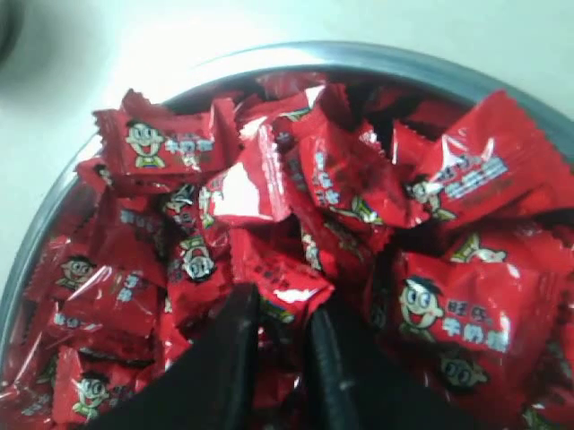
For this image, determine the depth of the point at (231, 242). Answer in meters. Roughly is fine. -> 0.12 meters
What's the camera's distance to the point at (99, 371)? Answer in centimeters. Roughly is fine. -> 16 centimeters
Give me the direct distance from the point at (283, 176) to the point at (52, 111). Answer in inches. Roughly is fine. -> 7 inches
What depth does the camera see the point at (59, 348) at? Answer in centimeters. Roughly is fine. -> 17 centimeters
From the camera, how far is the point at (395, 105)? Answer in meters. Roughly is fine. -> 0.13 meters
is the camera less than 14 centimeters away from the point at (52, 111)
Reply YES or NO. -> NO
